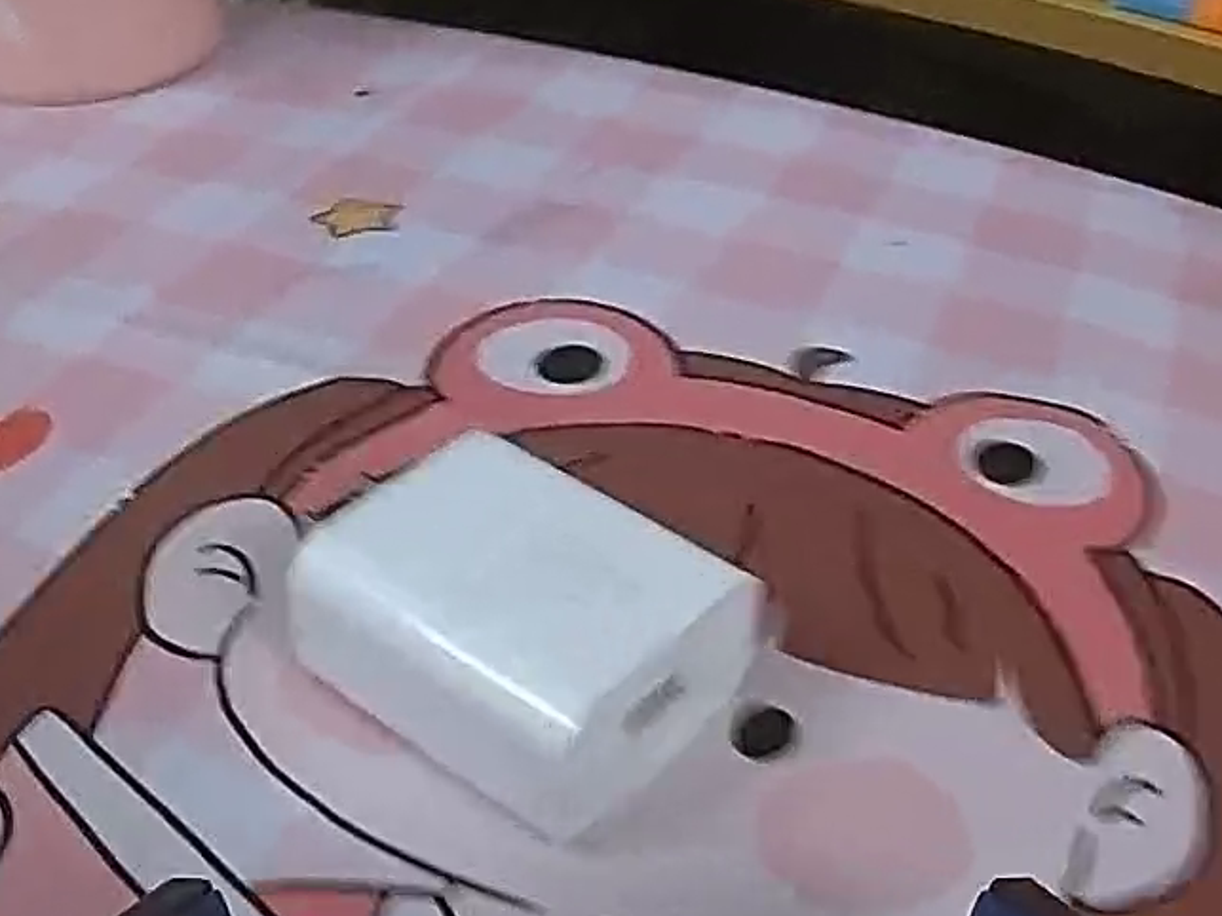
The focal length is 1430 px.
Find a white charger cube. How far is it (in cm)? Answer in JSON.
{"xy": [519, 629], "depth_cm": 18.6}
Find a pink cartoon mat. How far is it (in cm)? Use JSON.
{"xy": [1019, 248], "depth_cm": 33.1}
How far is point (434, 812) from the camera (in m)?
0.194
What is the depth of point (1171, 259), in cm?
33.4
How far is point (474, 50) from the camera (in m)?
0.417
